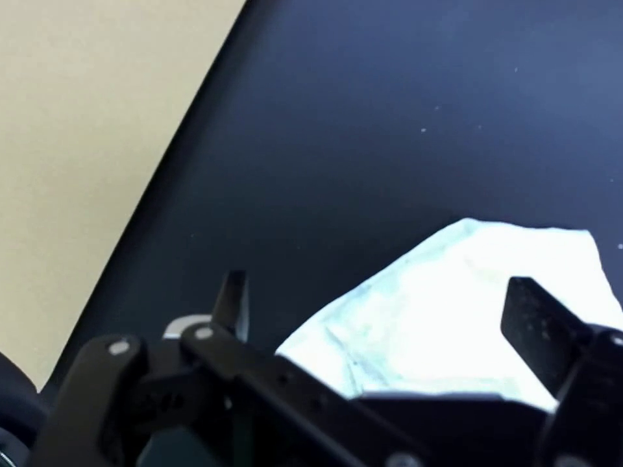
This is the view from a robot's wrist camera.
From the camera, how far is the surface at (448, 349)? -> In camera coordinates, the surface at (448, 349) has a depth of 0.277 m.
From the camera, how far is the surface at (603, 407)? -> In camera coordinates, the surface at (603, 407) has a depth of 0.087 m.
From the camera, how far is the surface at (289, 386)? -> In camera coordinates, the surface at (289, 386) has a depth of 0.089 m.
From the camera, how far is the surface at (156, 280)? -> In camera coordinates, the surface at (156, 280) has a depth of 0.298 m.
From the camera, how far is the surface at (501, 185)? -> In camera coordinates, the surface at (501, 185) has a depth of 0.259 m.
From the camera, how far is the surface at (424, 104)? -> In camera coordinates, the surface at (424, 104) has a depth of 0.254 m.
